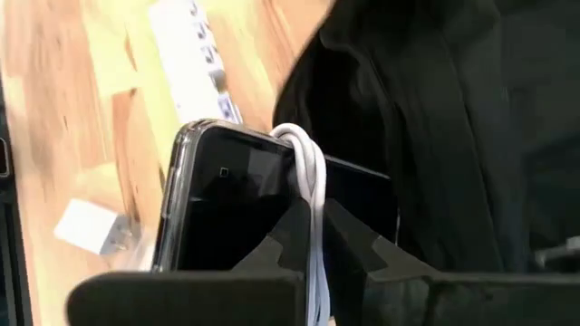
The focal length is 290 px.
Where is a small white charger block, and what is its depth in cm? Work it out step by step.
Pixel: (93, 227)
Edges: (63, 217), (123, 239)
Apparent size = sqrt((123 - 63)**2 + (239 - 217)**2) = 64 px
Real size ~ 5.5 cm
Distance = focal length * real size / apparent size = 290 * 5.5 / 64 = 24.9 cm
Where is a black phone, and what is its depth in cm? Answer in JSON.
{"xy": [230, 195], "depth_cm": 10.2}
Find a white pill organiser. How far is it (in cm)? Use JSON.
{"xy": [190, 57], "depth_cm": 29.1}
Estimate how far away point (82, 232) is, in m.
0.257
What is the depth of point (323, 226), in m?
0.090
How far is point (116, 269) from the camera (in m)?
0.268
